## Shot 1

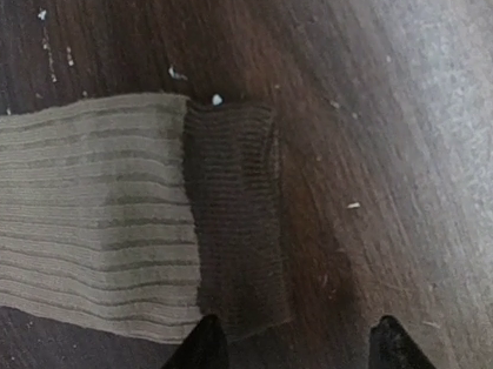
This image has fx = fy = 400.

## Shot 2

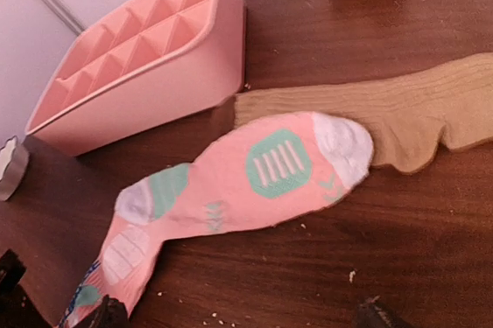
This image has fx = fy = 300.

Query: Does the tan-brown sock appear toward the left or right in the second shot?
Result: right
